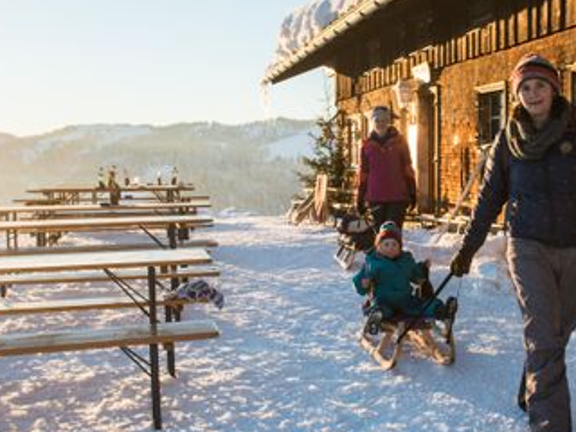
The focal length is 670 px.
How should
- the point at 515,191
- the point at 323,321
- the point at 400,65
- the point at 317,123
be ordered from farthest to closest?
1. the point at 317,123
2. the point at 400,65
3. the point at 323,321
4. the point at 515,191

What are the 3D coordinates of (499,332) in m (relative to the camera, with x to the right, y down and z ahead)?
(1.94, 1.06, 5.98)

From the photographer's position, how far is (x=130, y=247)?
9685 millimetres

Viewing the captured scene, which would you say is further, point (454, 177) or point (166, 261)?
point (454, 177)

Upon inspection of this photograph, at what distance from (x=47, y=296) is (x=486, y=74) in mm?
8179

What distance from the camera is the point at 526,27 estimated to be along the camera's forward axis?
10.6 metres

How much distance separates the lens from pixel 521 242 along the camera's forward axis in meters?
3.62

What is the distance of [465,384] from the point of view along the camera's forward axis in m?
4.66

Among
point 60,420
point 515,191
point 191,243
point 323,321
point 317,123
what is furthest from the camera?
point 317,123

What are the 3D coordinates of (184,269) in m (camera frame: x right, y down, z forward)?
(-1.33, 0.69, 8.95)

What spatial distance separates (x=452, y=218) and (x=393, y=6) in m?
5.80

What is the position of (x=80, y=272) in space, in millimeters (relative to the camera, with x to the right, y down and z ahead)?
(-2300, 632, 7754)

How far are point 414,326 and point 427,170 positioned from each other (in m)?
9.86

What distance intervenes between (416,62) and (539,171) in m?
12.0

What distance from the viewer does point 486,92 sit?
12.2 meters

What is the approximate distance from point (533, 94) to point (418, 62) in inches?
465

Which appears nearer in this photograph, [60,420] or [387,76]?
[60,420]

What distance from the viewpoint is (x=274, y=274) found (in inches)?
383

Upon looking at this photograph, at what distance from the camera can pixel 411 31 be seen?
15.4m

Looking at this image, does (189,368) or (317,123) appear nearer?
(189,368)

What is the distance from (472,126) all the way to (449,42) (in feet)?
6.61

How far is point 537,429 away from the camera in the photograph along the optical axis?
136 inches

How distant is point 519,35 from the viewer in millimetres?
10792
